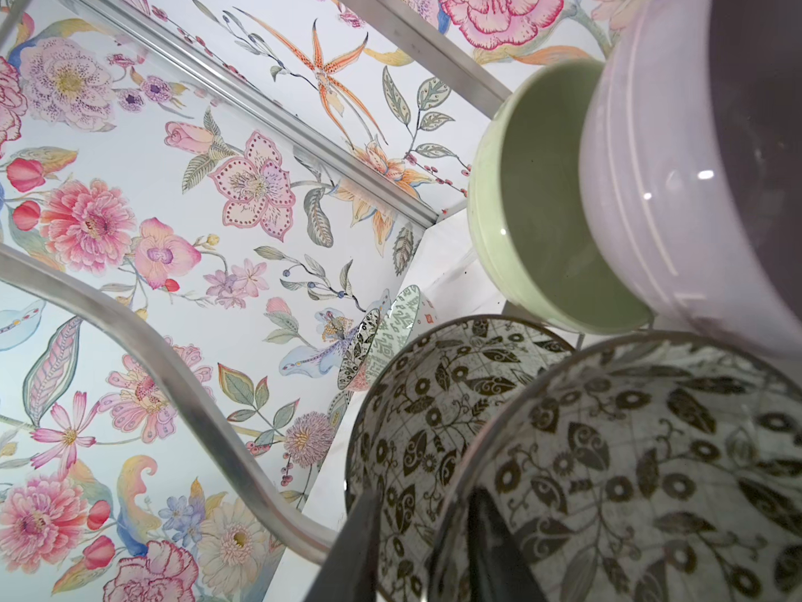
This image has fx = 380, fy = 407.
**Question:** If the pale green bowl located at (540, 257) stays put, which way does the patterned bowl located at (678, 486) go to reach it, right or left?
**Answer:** left

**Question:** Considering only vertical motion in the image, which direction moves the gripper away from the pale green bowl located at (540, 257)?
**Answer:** down

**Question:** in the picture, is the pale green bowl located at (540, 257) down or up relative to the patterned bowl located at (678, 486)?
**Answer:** up

